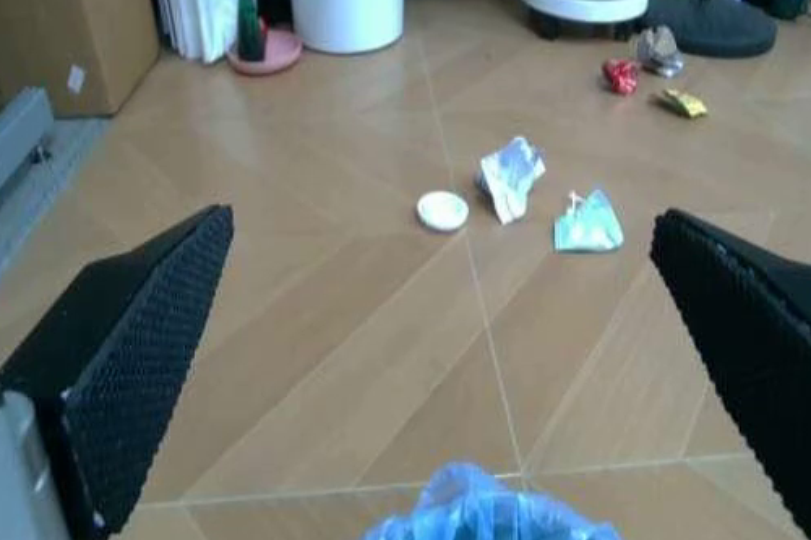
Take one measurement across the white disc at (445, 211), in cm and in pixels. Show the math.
True span ≈ 9.3 cm
Endpoints: (417, 211), (467, 211)
Span in pixels = 467 − 417 = 50 px
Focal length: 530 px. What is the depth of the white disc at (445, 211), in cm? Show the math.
Depth = focal length × true span / span in pixels = 530 × 9.3 / 50 = 98.6 cm
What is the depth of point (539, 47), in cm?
157.8
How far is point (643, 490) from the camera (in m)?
0.606
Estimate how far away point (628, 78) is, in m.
1.340
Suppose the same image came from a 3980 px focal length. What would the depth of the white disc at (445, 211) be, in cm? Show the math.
Depth = focal length × true span / span in pixels = 3980 × 9.3 / 50 = 740.3 cm
